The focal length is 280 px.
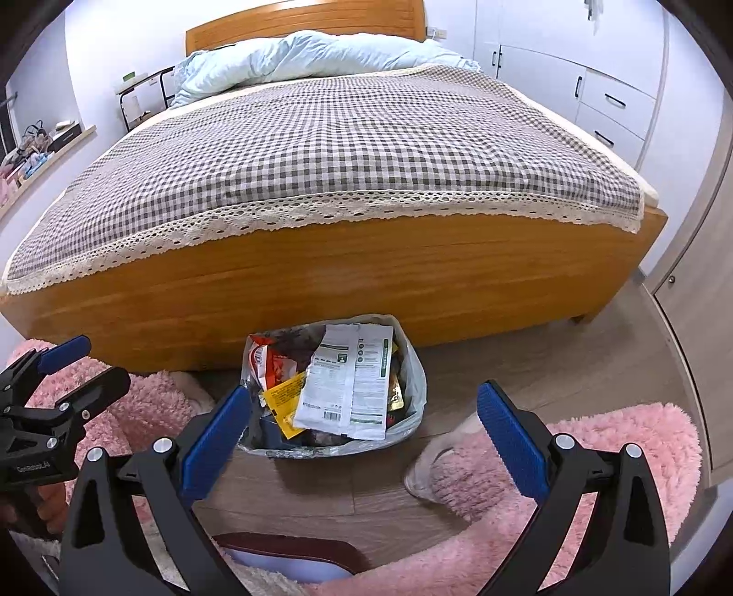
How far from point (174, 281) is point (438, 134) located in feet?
1.36

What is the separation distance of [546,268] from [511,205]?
18.5 centimetres

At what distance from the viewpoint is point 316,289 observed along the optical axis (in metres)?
0.38

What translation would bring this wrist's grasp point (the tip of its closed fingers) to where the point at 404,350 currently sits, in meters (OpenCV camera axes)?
(0.058, 0.032, 0.283)

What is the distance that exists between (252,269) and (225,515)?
0.51 meters

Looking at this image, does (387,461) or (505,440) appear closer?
(505,440)

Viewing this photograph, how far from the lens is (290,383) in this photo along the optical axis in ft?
1.30

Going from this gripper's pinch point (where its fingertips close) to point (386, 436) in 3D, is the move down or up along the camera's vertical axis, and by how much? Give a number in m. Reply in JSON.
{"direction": "down", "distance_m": 0.146}

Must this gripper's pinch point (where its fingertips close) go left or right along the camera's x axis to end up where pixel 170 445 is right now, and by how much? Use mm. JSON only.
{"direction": "left", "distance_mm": 60}

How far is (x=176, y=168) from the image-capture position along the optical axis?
28.8 centimetres

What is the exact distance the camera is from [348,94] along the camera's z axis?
0.51 meters

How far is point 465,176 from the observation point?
0.28m

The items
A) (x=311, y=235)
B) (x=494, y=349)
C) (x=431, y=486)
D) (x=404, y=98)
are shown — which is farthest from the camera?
(x=494, y=349)

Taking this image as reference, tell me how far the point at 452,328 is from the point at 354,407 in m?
0.25

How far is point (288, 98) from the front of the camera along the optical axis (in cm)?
53.3

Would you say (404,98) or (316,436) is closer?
(316,436)

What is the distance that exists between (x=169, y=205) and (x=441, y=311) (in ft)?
1.44

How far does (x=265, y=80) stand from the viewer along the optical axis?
35.76 inches

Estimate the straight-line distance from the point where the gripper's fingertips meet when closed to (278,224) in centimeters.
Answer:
21.8

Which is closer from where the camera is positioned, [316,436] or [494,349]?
[316,436]

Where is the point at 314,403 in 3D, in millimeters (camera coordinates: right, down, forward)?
(-70, 138, 372)

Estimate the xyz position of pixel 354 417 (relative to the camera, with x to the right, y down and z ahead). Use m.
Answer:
(-0.014, 0.158, 0.372)

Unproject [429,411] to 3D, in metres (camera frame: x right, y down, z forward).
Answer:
(0.136, 0.225, 0.549)

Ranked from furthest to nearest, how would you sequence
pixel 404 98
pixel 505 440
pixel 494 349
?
pixel 494 349 → pixel 404 98 → pixel 505 440

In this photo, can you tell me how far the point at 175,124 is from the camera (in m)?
0.58

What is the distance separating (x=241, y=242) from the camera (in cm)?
30.0

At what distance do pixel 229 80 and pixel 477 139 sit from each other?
1.26 m
